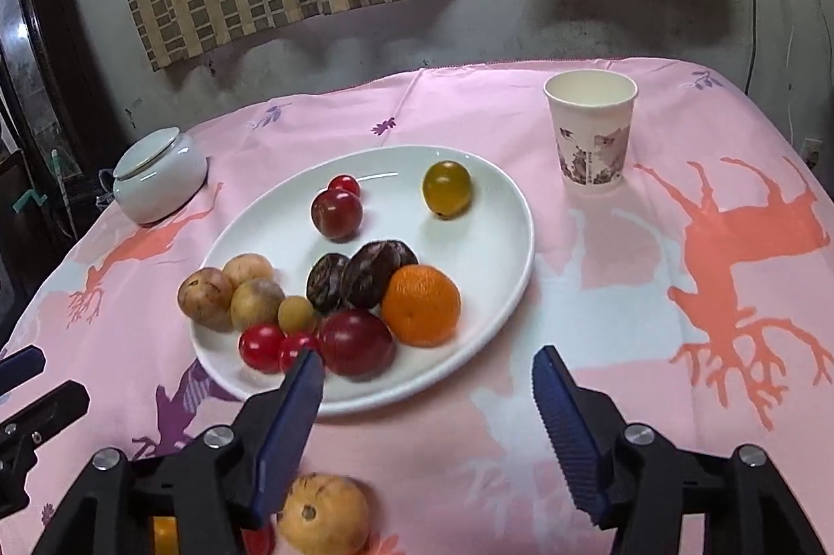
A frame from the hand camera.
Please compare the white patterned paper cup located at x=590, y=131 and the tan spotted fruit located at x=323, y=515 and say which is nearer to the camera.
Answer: The tan spotted fruit, it seems.
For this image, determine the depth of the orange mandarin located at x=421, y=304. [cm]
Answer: About 21.9 centimetres from the camera.
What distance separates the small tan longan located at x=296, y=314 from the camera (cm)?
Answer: About 24.7 centimetres from the camera.
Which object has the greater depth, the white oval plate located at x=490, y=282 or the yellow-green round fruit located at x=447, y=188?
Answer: Farther: the yellow-green round fruit
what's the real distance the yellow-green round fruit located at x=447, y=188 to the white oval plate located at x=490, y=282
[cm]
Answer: Around 8.4 centimetres.
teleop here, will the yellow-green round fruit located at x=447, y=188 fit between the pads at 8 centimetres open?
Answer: yep
